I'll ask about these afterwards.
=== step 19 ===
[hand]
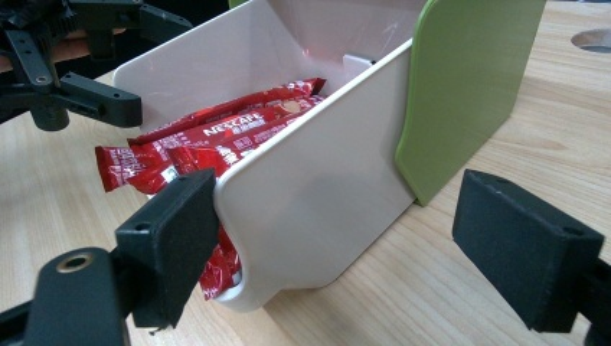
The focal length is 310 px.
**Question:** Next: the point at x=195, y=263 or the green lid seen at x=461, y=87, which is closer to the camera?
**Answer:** the point at x=195, y=263

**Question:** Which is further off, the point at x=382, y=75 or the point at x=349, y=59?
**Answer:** the point at x=349, y=59

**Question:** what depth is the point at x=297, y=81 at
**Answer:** approximately 24.1 cm

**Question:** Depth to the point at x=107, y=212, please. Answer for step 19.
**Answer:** approximately 26.5 cm

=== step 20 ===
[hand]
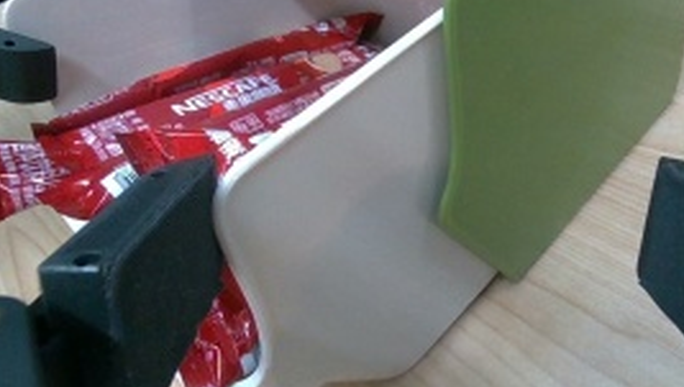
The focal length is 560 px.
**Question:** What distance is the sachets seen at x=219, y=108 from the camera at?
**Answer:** approximately 18.9 cm

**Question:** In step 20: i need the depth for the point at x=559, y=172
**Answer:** approximately 17.6 cm

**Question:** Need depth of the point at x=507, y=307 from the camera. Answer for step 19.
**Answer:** approximately 15.3 cm

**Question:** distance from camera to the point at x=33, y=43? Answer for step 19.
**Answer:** approximately 17.9 cm

